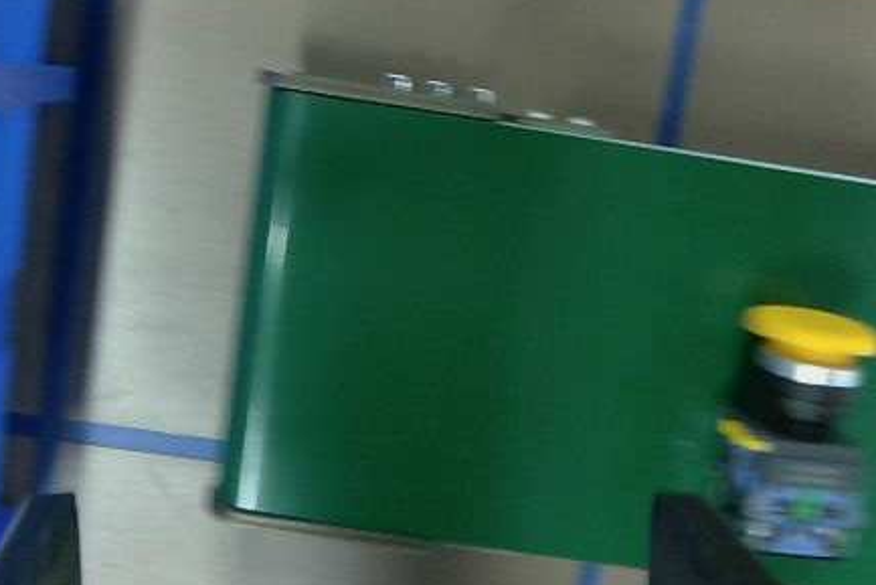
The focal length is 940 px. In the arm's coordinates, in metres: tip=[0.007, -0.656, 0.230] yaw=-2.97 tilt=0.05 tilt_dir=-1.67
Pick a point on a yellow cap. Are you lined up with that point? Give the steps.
Yellow cap: pixel (806, 335)
Spot straight below the gripper: (334, 310)
Error right in the picture: about 0.157 m
Error up in the picture: about -0.009 m
Picture right, in the arm's axes = (cos(yaw), sin(yaw)) = (cos(-2.97), sin(-2.97)) = (-0.985, -0.171)
Picture up, in the arm's axes = (-sin(yaw), cos(yaw)) = (0.171, -0.985)
Move = error right * picture right + error up * picture up = 0.157 * (-0.985, -0.171) + (-0.009) * (0.171, -0.985) = (-0.156, -0.018) m
Target = tip + move = (0.007, -0.656) + (-0.156, -0.018) = (-0.149, -0.674) m
Length of the move = sqrt((-0.156)^2 + (-0.018)^2) = 0.157 m
Lined up (within 0.02 m)? 0.157 >= 0.02, so no
